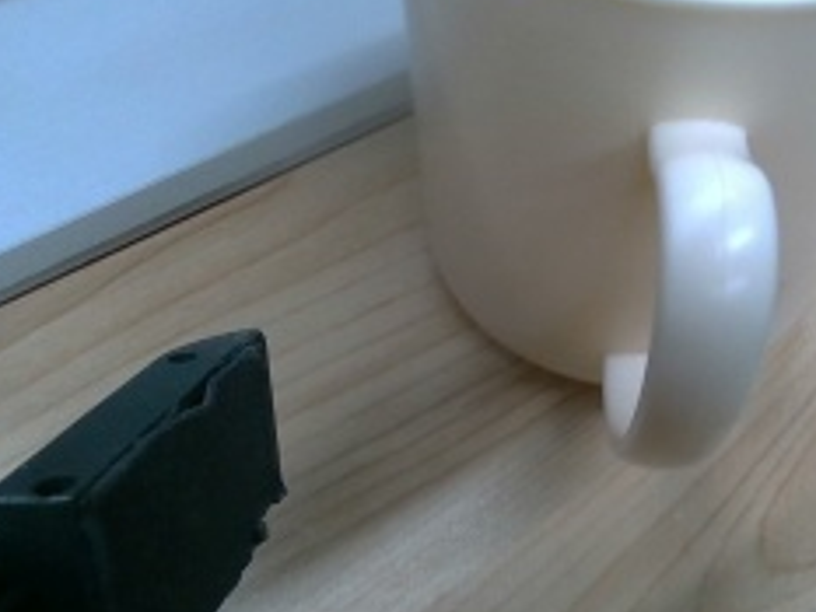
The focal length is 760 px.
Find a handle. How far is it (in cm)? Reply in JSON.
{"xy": [677, 389], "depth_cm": 8.5}
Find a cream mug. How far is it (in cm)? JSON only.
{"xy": [677, 50], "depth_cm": 8.1}
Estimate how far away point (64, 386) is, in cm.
15.1
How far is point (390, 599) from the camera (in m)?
0.133
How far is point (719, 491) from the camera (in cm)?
14.3
